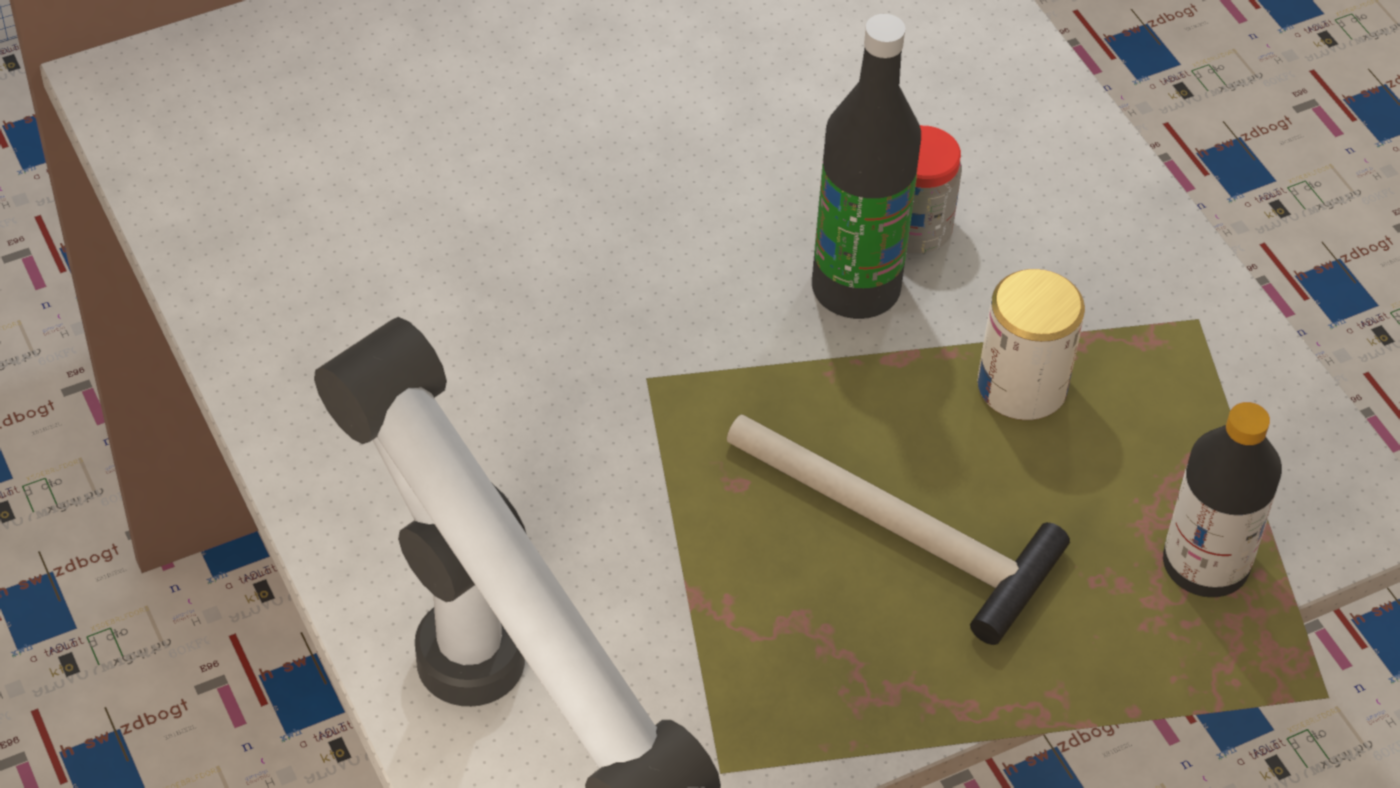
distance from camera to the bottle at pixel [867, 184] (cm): 222
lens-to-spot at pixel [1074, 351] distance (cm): 224
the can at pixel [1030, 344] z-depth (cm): 221
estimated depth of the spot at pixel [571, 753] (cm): 209
